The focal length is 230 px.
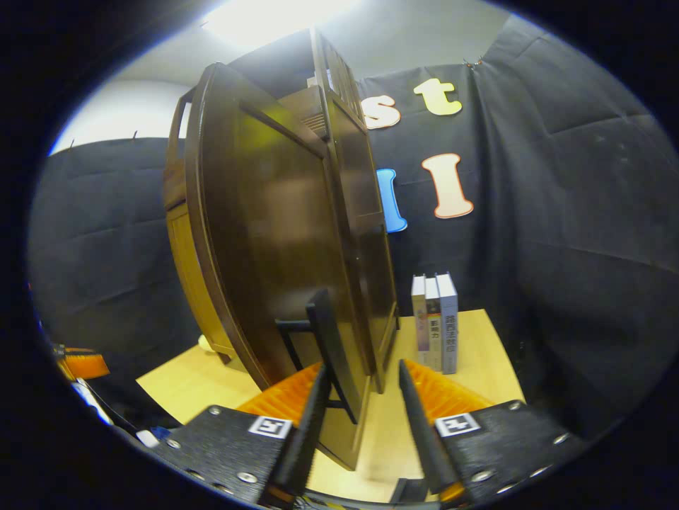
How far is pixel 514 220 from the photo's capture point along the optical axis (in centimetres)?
60.5

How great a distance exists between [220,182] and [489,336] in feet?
2.364

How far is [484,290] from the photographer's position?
81.1cm

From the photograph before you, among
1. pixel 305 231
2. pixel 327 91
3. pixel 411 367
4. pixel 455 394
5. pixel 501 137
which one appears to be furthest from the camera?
pixel 501 137

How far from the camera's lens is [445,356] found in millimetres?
417

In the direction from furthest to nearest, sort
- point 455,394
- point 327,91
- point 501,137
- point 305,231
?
point 501,137
point 327,91
point 305,231
point 455,394

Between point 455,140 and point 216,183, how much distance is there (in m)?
0.962

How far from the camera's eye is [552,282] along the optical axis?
417 millimetres

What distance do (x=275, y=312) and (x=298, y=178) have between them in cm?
15.4

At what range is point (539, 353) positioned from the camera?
1.459ft

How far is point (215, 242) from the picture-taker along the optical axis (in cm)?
10.3

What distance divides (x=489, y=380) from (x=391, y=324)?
33.4 centimetres

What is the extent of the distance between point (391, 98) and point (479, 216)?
0.734m

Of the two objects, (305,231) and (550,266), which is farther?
(550,266)

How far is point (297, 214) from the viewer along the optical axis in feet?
0.698

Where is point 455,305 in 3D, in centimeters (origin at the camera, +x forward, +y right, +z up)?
(37.9, 22.0, -11.0)

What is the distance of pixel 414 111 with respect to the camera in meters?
0.771

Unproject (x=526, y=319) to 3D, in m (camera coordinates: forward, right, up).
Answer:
(0.545, 0.634, -0.252)

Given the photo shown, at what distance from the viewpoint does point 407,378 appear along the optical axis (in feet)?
0.363

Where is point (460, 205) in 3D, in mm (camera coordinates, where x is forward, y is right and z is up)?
(793, 478, 229)

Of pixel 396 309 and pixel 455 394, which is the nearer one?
pixel 455 394

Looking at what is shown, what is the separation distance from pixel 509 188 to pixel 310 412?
883 mm

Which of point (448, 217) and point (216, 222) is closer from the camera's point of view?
point (216, 222)
